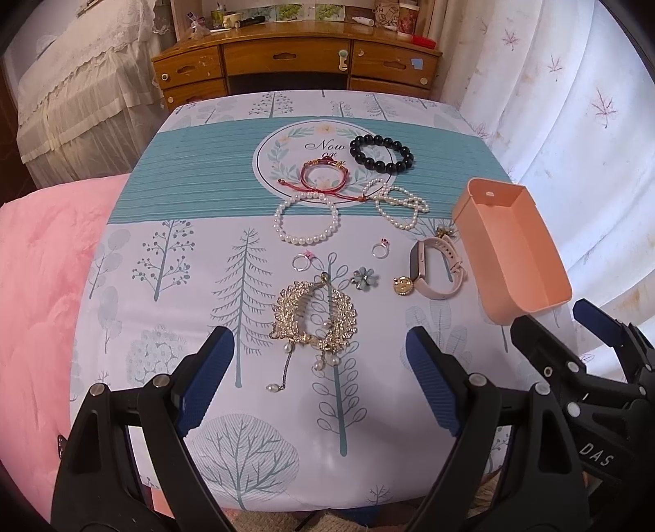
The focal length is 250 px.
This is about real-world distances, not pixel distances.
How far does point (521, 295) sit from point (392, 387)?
19.1 cm

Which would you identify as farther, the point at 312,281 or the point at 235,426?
the point at 312,281

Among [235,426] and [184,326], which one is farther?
[184,326]

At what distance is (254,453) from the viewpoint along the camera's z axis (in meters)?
0.143

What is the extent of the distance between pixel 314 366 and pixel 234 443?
9.1 centimetres

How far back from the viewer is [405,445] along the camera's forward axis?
150mm

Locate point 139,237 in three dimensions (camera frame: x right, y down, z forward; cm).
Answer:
(-20.7, -2.5, 23.3)

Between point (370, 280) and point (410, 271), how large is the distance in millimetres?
40

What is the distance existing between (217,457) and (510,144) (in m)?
0.682

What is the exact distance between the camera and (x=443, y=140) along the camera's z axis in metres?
0.340

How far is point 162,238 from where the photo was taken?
233 millimetres

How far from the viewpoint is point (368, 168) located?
11.43 inches

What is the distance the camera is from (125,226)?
241 millimetres

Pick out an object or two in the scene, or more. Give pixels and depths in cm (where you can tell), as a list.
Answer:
- pearl bracelet (307, 219)
- black bead bracelet (380, 154)
- red cord bracelet (326, 176)
- pink watch (436, 268): 22.5 cm
- gold hair comb (312, 315): 20.1 cm
- pearl strand (399, 203)

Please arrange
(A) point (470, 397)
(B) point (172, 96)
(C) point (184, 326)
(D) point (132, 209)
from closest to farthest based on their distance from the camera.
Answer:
1. (A) point (470, 397)
2. (C) point (184, 326)
3. (D) point (132, 209)
4. (B) point (172, 96)

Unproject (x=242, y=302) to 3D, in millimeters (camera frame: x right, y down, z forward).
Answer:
(-66, 36, 204)

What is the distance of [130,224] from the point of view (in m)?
0.242

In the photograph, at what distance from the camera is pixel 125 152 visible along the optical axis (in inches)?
33.09
